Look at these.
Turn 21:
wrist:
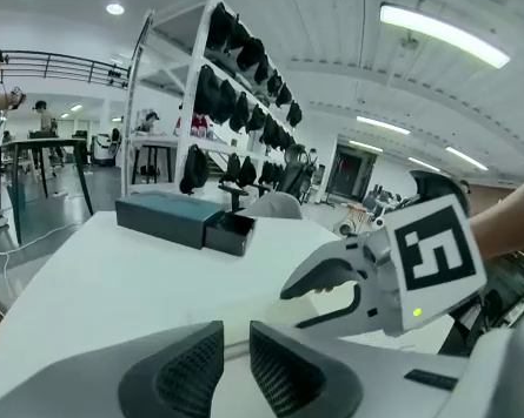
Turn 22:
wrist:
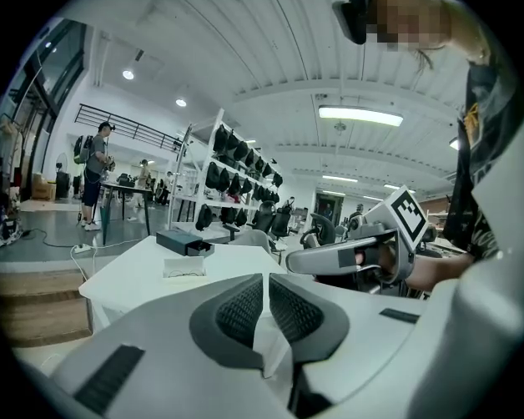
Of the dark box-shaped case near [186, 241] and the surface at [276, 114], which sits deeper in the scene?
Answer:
the surface at [276, 114]
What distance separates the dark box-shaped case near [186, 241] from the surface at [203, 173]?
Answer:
756 millimeters
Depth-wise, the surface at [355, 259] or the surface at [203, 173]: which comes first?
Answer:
the surface at [355, 259]
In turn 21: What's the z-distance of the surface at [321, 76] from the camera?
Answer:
2896 millimeters
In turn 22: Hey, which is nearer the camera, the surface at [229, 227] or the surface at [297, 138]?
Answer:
the surface at [229, 227]
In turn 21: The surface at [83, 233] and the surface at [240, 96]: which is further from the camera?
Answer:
the surface at [240, 96]
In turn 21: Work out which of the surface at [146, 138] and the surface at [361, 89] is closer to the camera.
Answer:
the surface at [146, 138]
